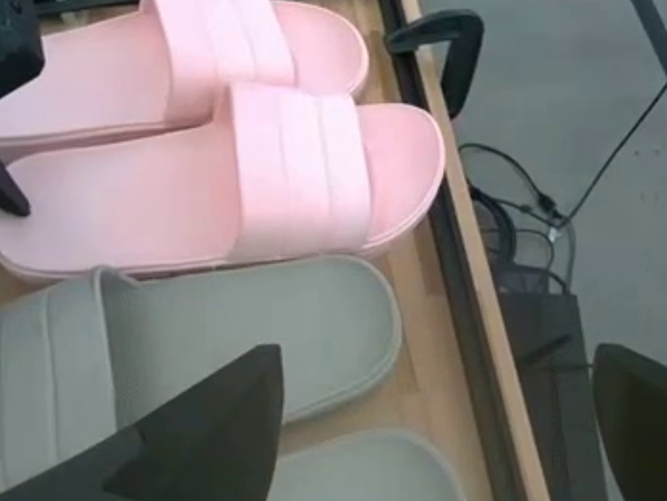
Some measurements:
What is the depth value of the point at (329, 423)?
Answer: Depth: 0.30 m.
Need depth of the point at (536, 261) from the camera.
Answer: 1.49 m from the camera.
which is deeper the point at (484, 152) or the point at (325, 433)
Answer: Probably the point at (484, 152).
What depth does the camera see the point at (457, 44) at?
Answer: The point at (457, 44) sits about 0.62 m away.
